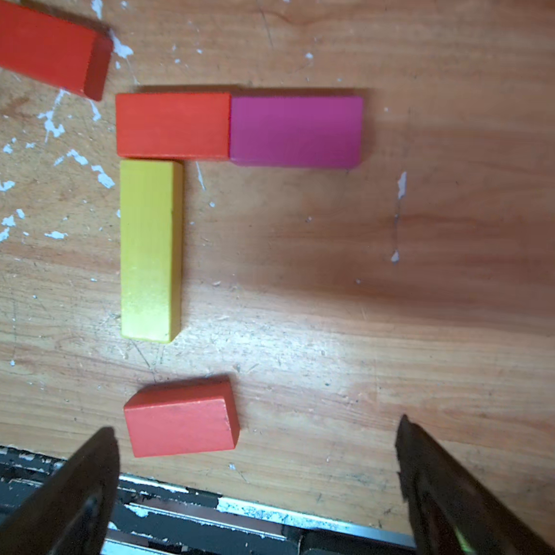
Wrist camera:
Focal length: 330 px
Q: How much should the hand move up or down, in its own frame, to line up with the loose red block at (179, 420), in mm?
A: For the arm to point straight at the loose red block at (179, 420), its up/down shift in the end effector's frame is 66 millimetres down.
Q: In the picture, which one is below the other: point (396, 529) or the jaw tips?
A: In the picture, point (396, 529) is below the jaw tips.
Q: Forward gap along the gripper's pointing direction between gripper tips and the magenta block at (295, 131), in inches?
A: Ignoring sideways offset, the magenta block at (295, 131) is ahead of the fingertips along the approach axis by 3.8 inches.
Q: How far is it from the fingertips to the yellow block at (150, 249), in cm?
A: The yellow block at (150, 249) lies roughly 10.8 centimetres from the fingertips.
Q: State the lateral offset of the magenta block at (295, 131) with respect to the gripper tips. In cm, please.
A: The lateral offset of the magenta block at (295, 131) from the gripper fingertips is 1.6 centimetres right.
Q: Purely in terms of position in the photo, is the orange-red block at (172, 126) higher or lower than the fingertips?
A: The orange-red block at (172, 126) is higher in the photo.
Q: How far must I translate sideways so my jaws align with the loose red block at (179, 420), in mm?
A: Compared with the fingertips, the loose red block at (179, 420) sits off to the side by 45 millimetres left.
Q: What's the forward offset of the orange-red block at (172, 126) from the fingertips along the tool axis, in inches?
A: The along-axis distance from the fingertips to the orange-red block at (172, 126) works out to 4.1 inches.
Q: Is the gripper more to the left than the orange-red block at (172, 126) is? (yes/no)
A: no
